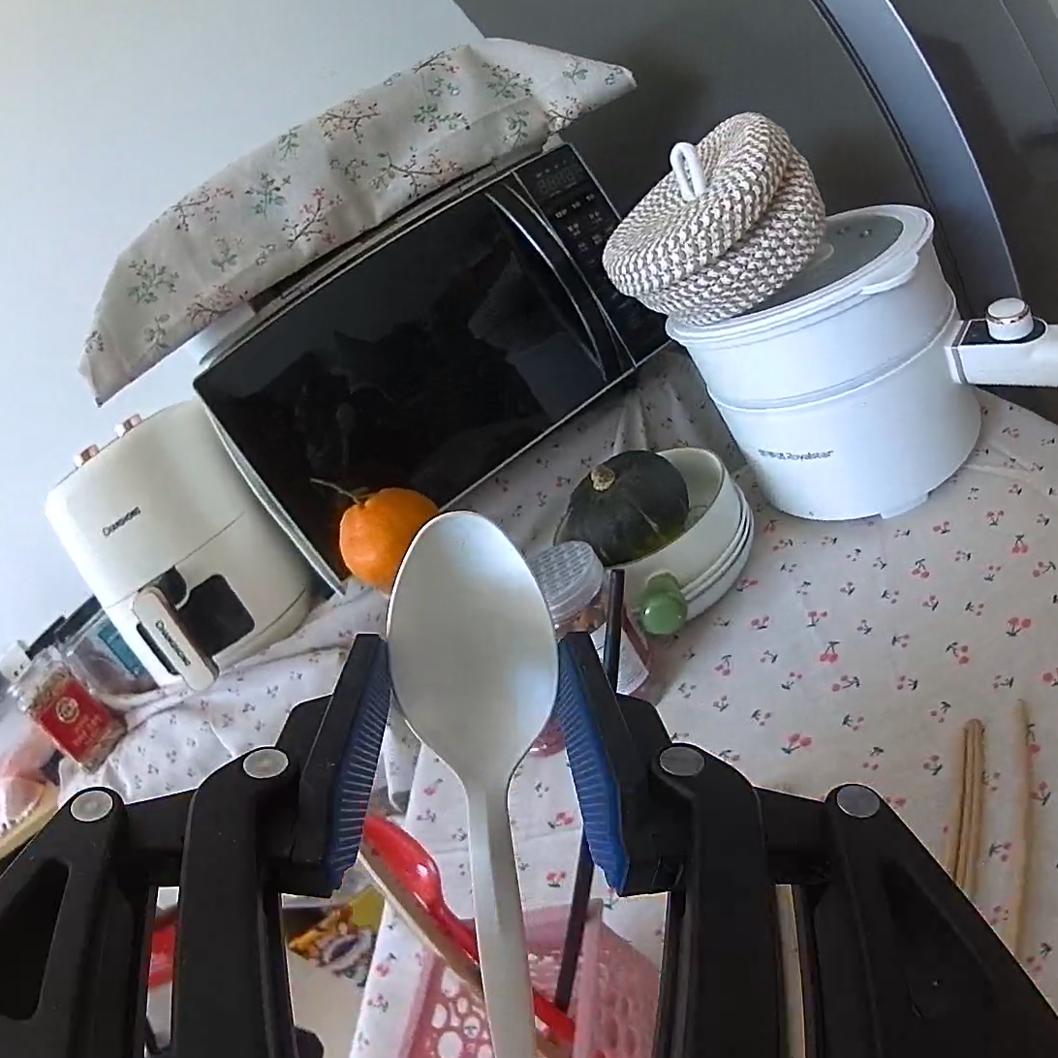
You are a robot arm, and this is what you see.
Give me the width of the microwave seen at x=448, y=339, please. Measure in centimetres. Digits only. 25.9
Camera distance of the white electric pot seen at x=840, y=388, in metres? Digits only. 0.323
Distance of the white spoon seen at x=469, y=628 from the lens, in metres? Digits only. 0.126
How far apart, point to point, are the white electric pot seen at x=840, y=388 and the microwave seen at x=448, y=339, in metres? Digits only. 0.350
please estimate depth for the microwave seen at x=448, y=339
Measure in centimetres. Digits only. 54.8
